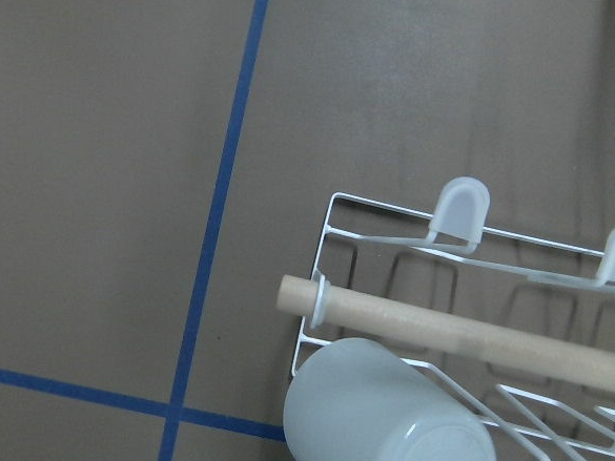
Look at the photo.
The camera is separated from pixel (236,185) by 355 mm.
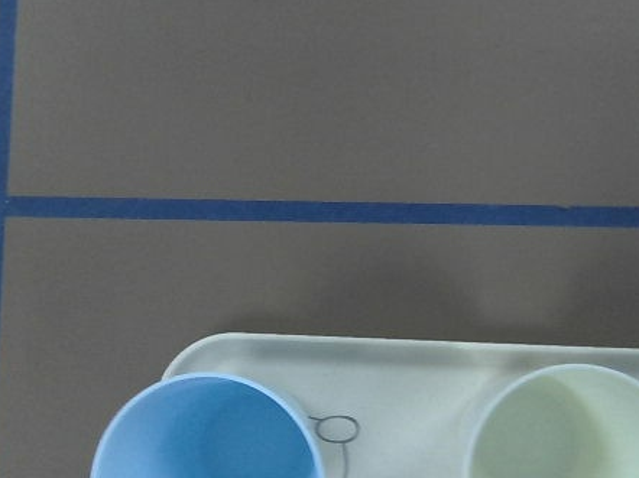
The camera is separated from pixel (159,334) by 313 mm.
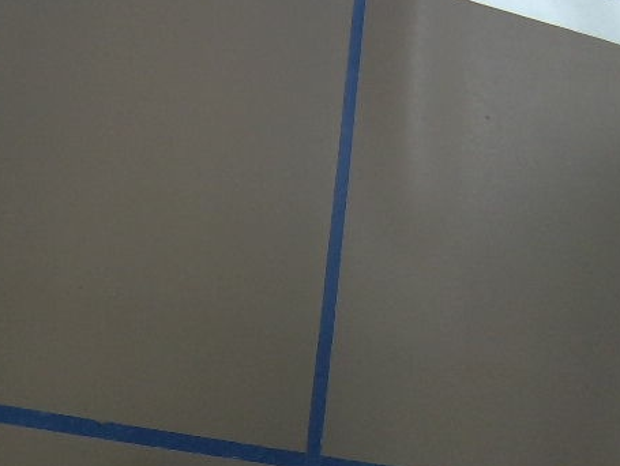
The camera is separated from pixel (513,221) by 485 mm.
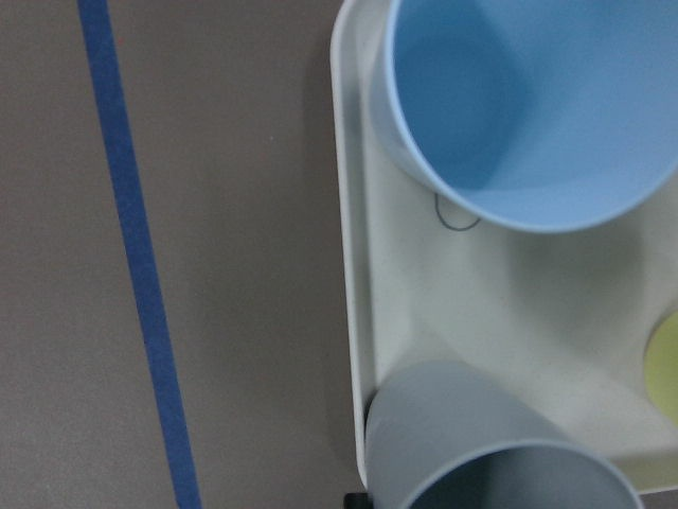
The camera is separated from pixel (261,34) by 178 mm.
